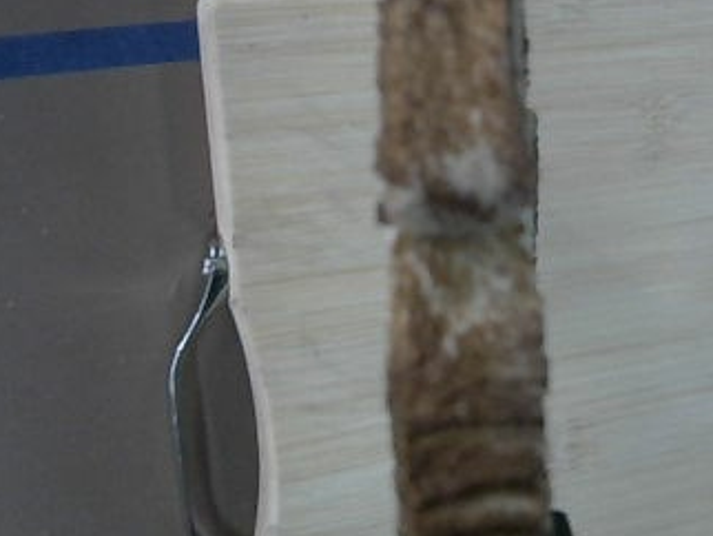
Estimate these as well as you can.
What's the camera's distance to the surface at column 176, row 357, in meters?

roughly 0.278m

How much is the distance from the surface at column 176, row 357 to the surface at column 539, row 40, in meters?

roughly 0.128m

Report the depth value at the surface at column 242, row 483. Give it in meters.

roughly 0.296m

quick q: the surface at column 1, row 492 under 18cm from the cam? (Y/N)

N

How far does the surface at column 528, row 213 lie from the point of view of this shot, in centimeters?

roughly 9.8cm

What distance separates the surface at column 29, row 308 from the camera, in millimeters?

roughly 267mm

